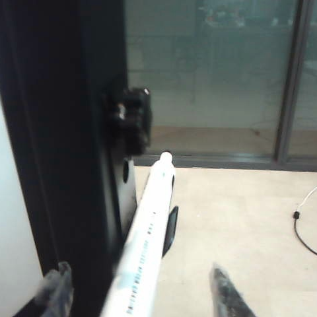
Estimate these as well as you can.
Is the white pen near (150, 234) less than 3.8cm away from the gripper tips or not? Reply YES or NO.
YES
